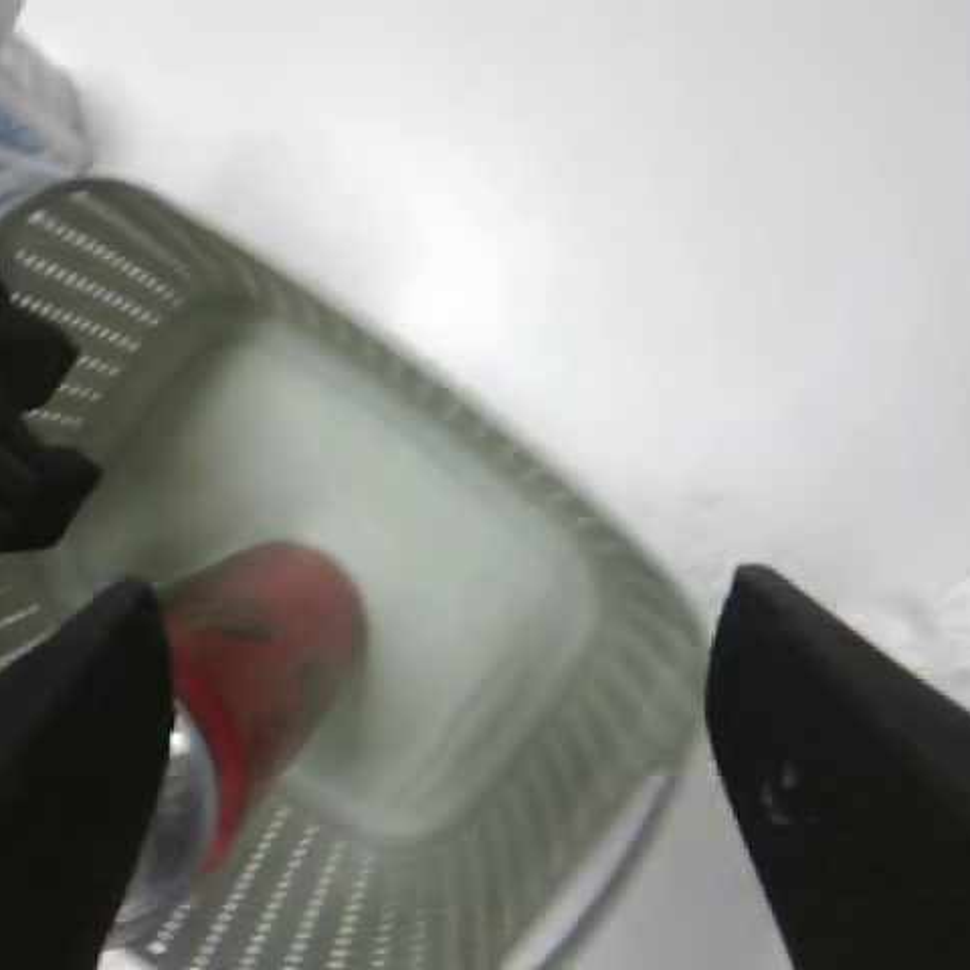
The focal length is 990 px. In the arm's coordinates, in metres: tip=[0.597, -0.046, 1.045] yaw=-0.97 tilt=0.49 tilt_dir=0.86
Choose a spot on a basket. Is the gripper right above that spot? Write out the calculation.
Basket: at (522, 706)
Spot straight below the gripper: (523, 542)
Offset right in the picture ≈ -0.002 m
Offset up in the picture ≈ -0.063 m
Picture right, in the arm's axes = (cos(yaw), sin(yaw)) = (cos(-0.97), sin(-0.97)) = (0.565, -0.825)
Picture up, in the arm's axes = (-sin(yaw), cos(yaw)) = (0.825, 0.565)
Move = offset right * picture right + offset up * picture up = -0.002 * (0.565, -0.825) + (-0.063) * (0.825, 0.565) = (-0.053, -0.034) m
Goal = tip + move = (0.597, -0.046) + (-0.053, -0.034) = (0.544, -0.080) m
Distance to move = sqrt((-0.053)^2 + (-0.034)^2) = 0.063 m
Lined up (within 0.02 m)? 0.063 >= 0.02, so no
